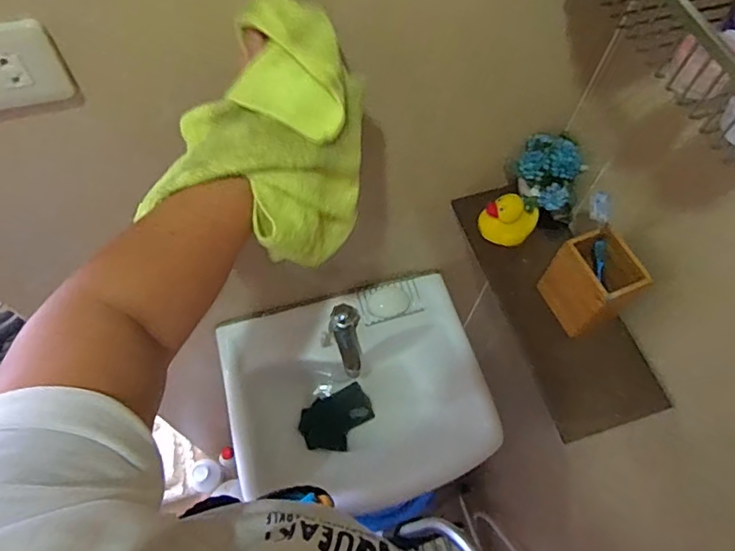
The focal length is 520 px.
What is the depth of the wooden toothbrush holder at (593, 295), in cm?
66.9
